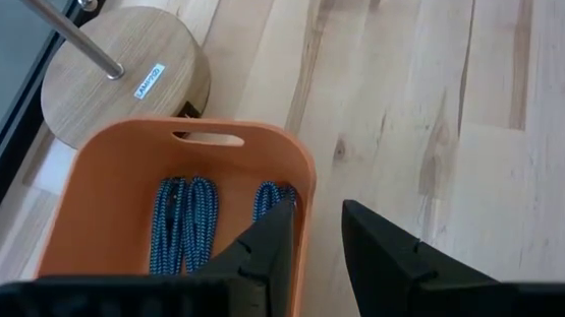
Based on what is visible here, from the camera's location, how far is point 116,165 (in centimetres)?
22.1

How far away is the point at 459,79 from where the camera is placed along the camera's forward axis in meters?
0.257

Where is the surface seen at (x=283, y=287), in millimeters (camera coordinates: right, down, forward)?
(0, 35, 89)

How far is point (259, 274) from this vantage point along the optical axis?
6.1cm

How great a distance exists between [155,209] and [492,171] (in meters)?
0.246

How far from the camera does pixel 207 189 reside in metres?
0.249

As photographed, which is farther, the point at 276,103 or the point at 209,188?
the point at 276,103

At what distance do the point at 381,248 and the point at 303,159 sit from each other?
10.5 cm

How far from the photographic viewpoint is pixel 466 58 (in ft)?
0.857

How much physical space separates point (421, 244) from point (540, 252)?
19.9 cm

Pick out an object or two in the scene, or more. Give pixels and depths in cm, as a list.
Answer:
- orange bin (176,208): 24.4 cm

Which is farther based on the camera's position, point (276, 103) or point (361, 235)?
point (276, 103)

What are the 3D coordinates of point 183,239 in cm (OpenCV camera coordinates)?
(-7.3, 6.0, 24.4)

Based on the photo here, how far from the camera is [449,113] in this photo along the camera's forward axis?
0.820ft

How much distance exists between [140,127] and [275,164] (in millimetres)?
89

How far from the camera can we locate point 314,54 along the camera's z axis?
0.286 meters

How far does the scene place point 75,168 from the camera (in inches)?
7.71

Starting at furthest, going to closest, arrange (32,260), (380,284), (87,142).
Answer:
(32,260) → (87,142) → (380,284)
